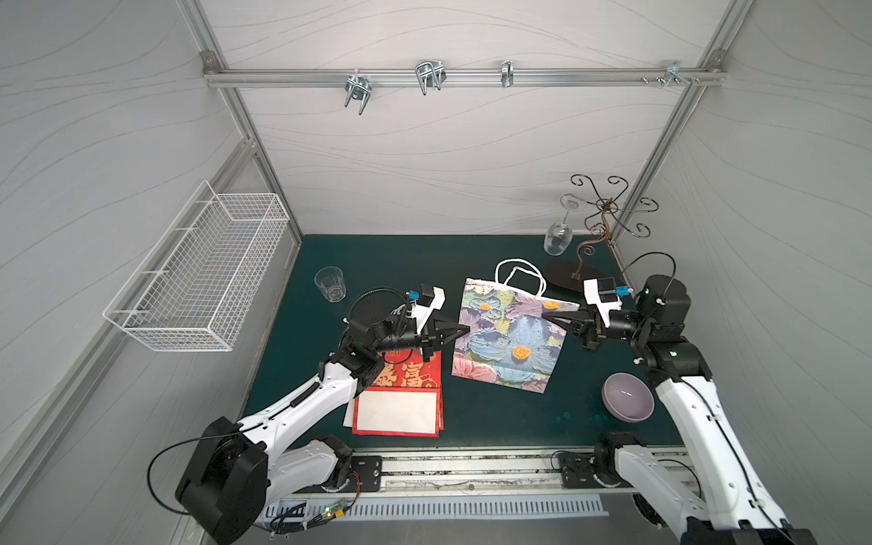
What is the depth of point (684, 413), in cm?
46.9
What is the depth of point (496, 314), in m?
0.651
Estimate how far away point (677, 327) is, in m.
0.536
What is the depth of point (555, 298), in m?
0.592
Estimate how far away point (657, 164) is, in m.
1.014
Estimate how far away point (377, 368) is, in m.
0.600
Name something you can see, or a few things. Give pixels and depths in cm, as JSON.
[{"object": "pink bowl", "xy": [626, 397], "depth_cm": 84.6}, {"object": "wine glass", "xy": [557, 237], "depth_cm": 94.8}]
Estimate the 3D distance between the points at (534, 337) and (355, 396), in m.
0.355
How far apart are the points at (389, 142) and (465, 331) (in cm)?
63.1
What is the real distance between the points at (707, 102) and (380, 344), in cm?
100.4
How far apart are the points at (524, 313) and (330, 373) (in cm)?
36.5
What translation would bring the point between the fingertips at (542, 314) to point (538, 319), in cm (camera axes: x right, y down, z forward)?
-0.3, 1.2, 1.7
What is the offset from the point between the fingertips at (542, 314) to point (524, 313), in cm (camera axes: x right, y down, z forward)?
-3.2, 0.0, 1.1
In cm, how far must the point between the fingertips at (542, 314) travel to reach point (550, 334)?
5.5
